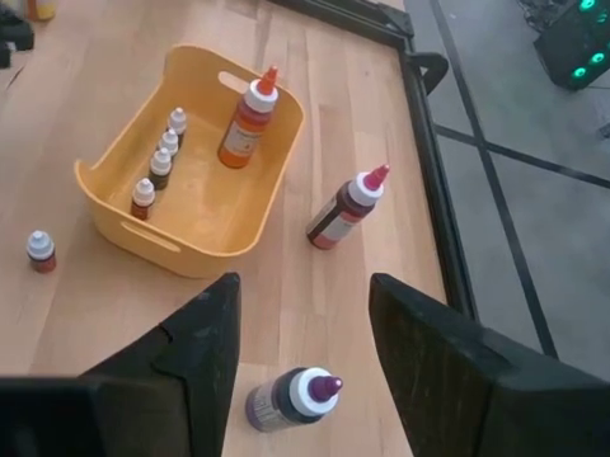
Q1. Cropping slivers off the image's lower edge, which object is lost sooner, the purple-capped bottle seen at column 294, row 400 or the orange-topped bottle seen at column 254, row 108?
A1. the purple-capped bottle

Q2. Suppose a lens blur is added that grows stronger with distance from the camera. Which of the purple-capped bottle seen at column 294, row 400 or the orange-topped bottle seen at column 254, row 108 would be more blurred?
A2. the orange-topped bottle

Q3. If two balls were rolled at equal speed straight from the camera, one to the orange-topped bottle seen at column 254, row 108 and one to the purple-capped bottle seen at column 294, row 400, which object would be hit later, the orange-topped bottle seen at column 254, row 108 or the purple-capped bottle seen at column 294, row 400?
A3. the orange-topped bottle

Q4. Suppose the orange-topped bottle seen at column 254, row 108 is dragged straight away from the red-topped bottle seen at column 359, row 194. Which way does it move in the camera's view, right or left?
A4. left

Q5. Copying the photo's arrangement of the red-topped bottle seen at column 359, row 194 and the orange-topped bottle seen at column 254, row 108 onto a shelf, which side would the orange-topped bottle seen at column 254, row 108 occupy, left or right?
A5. left

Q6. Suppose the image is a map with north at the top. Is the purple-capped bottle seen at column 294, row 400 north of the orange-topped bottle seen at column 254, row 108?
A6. no

